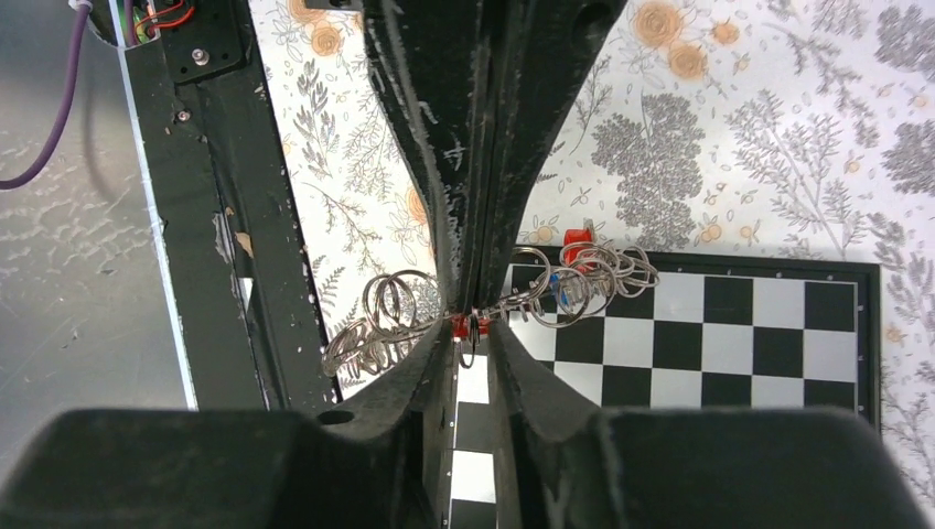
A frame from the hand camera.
Horizontally speaking, is the chessboard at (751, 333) right of the tool tip? Answer in JSON. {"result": true}
Along the gripper's forward direction, how far do the fingertips have left to the chessboard? In m, please. Answer in JSON. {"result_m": 0.105}
